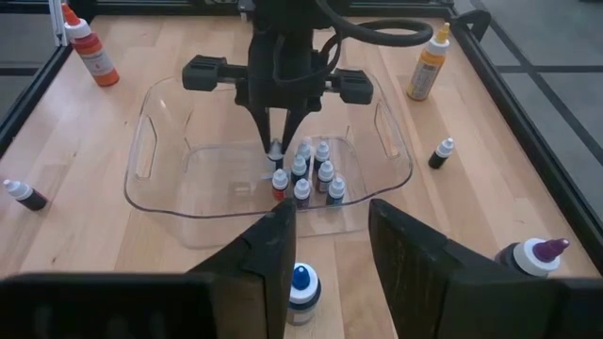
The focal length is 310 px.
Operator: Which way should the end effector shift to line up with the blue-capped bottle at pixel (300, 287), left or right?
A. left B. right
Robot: A
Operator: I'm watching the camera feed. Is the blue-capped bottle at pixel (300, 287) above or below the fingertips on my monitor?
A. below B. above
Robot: A
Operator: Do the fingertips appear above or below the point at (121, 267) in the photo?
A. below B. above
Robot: B
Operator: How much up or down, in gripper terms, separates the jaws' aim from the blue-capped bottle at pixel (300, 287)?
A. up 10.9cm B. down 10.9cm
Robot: B
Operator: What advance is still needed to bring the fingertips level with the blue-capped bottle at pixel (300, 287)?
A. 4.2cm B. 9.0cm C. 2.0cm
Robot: B
